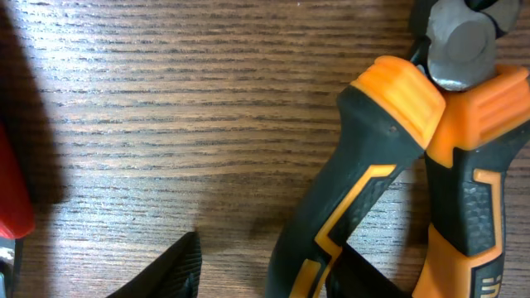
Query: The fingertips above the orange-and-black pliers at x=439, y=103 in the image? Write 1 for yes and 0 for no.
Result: 0
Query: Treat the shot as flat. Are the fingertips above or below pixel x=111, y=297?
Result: above
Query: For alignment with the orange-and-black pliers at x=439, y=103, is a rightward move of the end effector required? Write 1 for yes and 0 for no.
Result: 1
